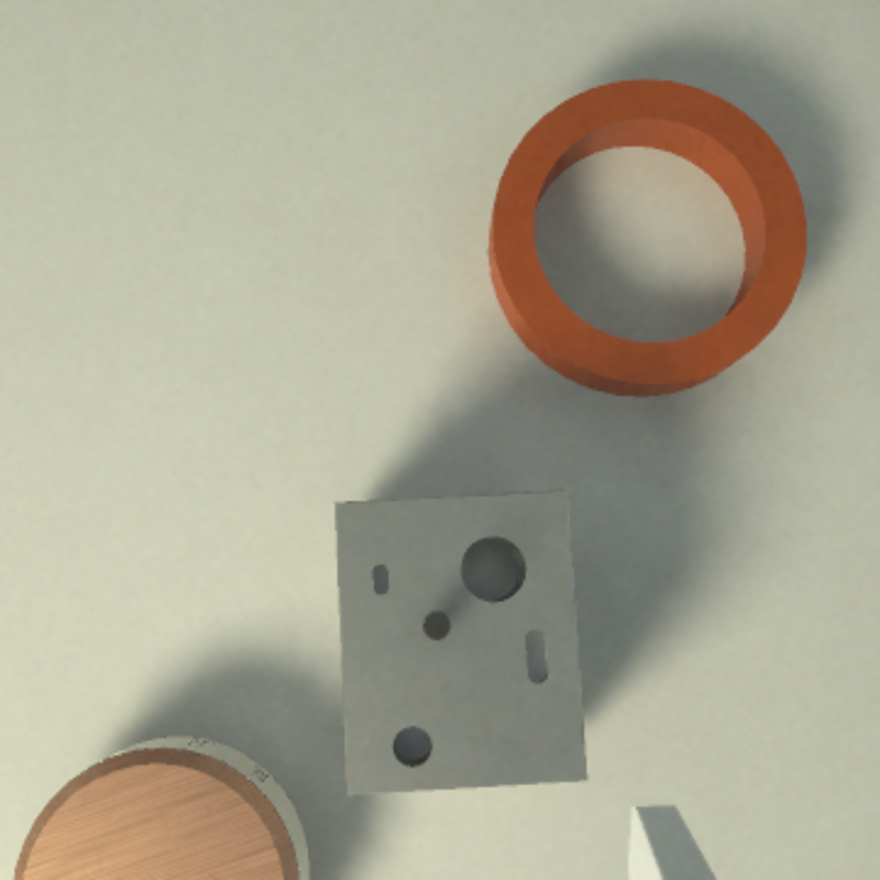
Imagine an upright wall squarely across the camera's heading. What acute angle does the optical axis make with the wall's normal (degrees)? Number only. 82
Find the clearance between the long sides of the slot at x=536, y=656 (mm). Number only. 6
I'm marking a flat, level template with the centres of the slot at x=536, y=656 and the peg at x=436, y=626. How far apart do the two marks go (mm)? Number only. 29
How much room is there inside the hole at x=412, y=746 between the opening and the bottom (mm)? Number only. 13
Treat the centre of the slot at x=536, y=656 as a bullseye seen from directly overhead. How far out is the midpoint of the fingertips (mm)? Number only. 48
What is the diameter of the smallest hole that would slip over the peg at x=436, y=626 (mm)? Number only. 7
